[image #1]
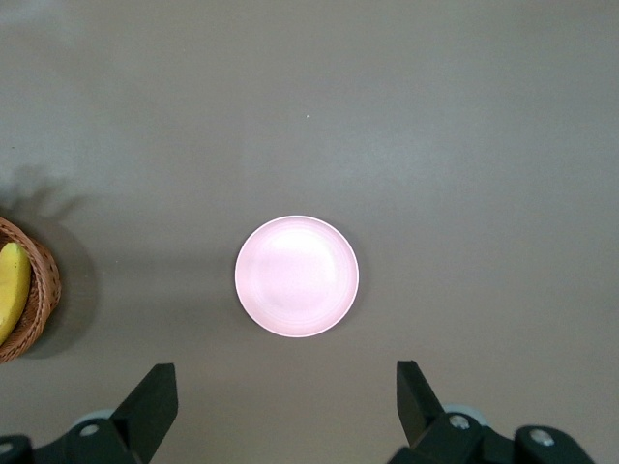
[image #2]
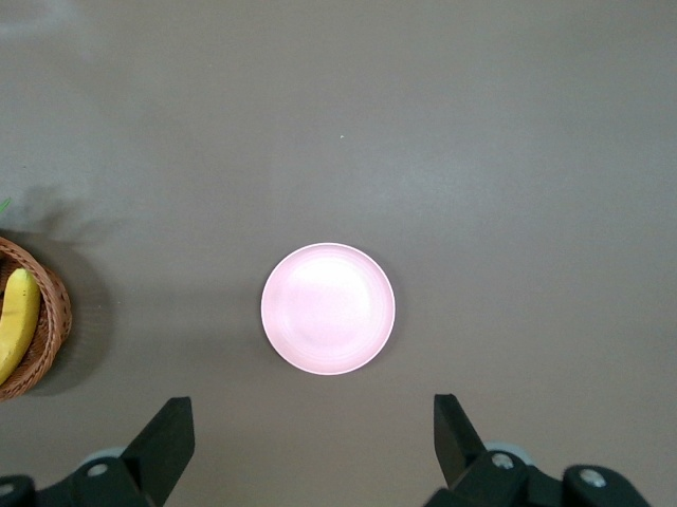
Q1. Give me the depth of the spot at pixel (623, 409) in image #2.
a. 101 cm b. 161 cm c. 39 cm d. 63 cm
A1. d.

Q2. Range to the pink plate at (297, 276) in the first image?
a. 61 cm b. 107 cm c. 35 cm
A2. a.

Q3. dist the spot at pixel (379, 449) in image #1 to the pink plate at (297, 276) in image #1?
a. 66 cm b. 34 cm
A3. b.

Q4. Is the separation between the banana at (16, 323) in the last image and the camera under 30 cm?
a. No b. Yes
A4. a.

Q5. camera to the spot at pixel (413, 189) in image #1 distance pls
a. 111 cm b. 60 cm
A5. b.

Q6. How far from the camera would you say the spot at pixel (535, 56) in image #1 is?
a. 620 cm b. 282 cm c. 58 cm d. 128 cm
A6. c.

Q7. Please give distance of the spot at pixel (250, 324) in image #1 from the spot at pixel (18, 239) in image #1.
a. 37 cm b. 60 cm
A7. a.

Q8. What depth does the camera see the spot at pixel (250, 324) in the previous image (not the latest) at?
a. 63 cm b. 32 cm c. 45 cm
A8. a.

